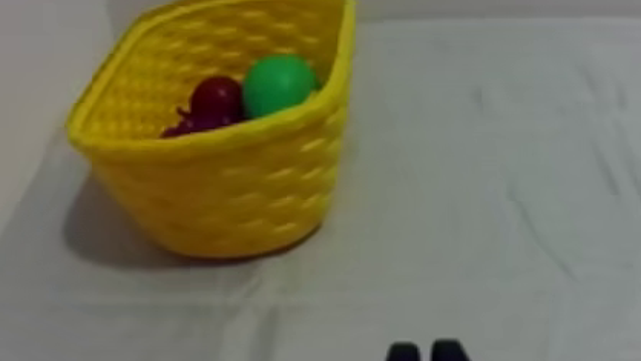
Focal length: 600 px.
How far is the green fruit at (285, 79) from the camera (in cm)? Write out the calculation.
Real size ≈ 5.6 cm
Opposite edges: (244, 93), (311, 71)
Apparent size = sqrt((311 - 244)^2 + (93 - 71)^2) = 71 px
Depth = focal length * real size / apparent size = 600 * 5.6 / 71 = 47.3 cm
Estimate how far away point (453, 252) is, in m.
0.387
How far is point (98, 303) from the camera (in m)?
0.382
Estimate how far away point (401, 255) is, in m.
0.390
